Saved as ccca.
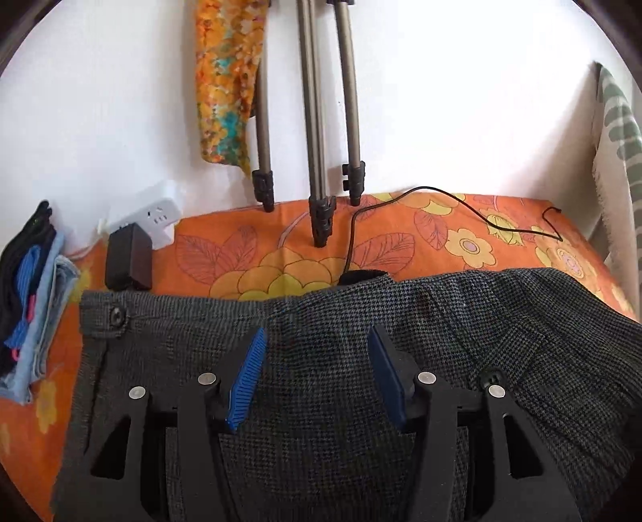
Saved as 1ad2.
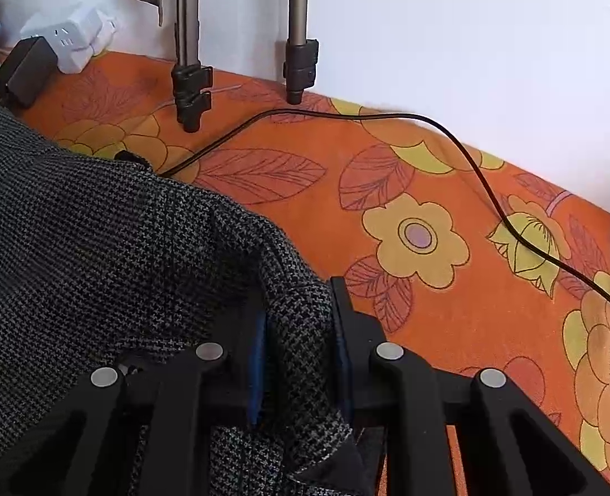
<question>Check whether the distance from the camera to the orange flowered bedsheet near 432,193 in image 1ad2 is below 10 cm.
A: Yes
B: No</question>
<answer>B</answer>
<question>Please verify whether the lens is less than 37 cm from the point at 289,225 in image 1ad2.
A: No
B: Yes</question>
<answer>B</answer>
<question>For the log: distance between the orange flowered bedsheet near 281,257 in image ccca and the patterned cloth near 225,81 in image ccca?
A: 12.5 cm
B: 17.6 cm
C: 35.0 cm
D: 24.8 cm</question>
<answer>B</answer>
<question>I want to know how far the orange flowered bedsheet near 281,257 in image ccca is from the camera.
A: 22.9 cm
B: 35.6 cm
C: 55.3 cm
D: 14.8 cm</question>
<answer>A</answer>
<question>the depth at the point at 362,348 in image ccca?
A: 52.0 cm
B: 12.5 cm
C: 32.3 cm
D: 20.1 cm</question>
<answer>B</answer>
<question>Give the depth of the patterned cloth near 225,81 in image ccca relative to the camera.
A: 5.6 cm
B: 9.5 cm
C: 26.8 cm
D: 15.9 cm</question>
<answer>D</answer>
